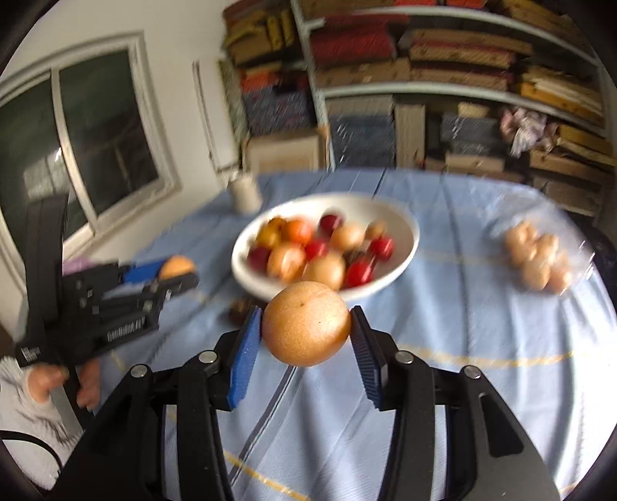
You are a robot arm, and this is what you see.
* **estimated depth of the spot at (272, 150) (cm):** 145
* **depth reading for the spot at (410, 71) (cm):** 86
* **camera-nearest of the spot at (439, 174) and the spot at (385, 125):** spot at (439, 174)
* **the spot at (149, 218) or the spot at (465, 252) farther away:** spot at (149, 218)
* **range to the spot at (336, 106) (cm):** 121
